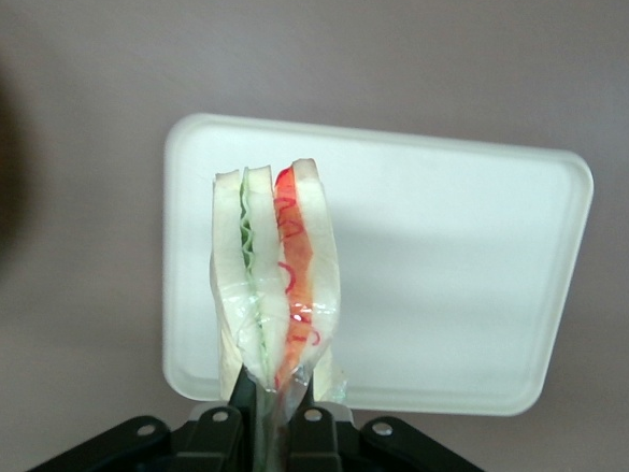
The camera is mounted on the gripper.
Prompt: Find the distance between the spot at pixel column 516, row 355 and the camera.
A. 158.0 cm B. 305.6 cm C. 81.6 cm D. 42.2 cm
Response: D.

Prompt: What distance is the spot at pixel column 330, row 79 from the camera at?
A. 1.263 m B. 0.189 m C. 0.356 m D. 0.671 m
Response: C.

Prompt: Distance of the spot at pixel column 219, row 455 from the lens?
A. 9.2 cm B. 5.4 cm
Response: A.

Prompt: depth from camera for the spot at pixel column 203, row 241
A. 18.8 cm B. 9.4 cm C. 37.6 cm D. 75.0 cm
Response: C.

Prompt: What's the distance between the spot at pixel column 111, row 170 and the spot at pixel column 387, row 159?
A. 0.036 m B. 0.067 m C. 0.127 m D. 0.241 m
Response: D.

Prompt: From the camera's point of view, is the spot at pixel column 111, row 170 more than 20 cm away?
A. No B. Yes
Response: B.

